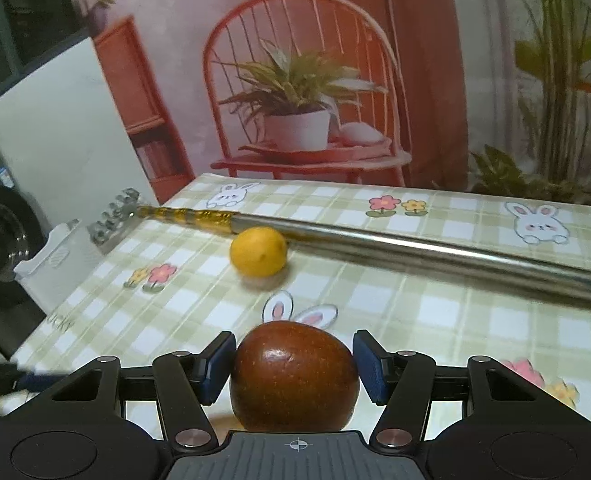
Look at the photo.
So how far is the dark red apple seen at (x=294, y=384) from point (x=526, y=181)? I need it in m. 0.631 m
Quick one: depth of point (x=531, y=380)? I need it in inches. 7.7 in
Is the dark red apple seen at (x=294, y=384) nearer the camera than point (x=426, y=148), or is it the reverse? the dark red apple seen at (x=294, y=384)
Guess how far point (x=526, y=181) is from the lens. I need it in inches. 20.9 in
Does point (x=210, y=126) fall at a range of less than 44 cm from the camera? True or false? false
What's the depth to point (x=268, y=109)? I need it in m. 0.676 m
